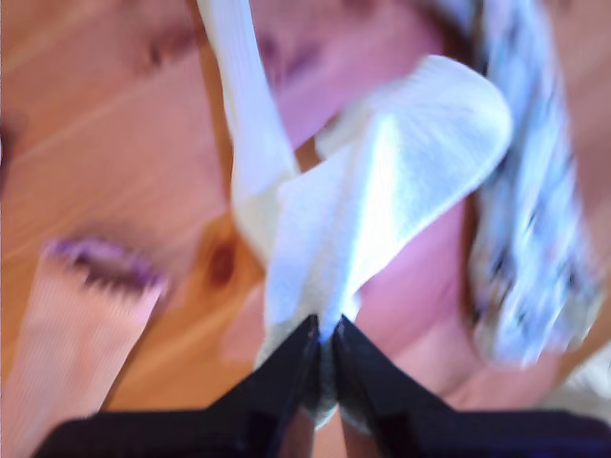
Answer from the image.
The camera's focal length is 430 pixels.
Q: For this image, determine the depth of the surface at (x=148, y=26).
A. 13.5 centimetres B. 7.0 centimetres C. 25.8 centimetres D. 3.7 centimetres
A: C. 25.8 centimetres
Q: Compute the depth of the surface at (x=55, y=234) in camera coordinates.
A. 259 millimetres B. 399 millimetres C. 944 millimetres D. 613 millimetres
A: A. 259 millimetres
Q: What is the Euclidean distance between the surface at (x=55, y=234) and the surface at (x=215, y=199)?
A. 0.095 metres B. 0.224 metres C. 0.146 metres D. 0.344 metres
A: A. 0.095 metres
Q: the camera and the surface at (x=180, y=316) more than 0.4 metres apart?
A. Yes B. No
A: B. No
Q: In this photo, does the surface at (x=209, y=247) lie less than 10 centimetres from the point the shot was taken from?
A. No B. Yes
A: A. No
